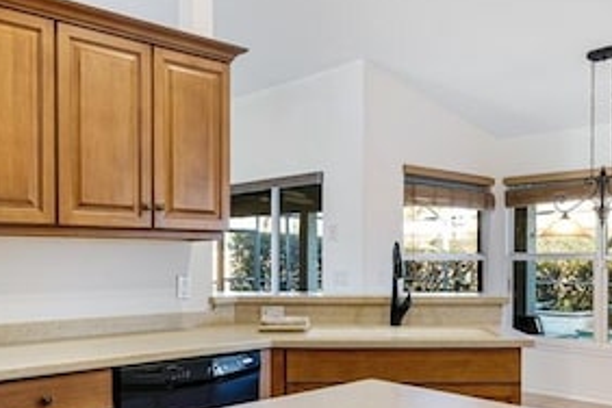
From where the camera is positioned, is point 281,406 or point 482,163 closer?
point 281,406

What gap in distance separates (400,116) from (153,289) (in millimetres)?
2697

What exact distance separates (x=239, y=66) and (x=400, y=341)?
3207mm

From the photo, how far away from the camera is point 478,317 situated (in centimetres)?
314

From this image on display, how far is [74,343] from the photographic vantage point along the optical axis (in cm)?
248

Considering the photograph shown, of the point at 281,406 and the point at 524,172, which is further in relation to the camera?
the point at 524,172

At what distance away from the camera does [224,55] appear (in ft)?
9.79

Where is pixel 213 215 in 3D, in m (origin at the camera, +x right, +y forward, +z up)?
(-0.40, 2.87, -0.07)

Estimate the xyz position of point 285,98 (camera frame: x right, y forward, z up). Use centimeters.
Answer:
(-15, 535, 85)

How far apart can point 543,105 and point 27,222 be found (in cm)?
401

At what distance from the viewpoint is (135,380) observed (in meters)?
2.17

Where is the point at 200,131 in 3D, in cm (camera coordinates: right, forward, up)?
(-45, 286, 31)

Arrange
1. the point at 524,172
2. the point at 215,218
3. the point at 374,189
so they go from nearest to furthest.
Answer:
the point at 215,218, the point at 374,189, the point at 524,172

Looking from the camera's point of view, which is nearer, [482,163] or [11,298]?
[11,298]

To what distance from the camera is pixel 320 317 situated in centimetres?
313

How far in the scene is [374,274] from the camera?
15.0ft

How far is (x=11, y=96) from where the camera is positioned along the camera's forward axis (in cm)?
238

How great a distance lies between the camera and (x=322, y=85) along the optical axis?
5014 mm

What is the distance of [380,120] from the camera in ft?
15.7

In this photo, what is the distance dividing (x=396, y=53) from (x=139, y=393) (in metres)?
3.18

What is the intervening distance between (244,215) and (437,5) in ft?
9.20

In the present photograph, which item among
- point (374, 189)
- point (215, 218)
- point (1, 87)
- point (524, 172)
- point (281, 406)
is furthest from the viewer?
point (524, 172)

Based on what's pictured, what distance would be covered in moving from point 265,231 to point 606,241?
9.75 ft
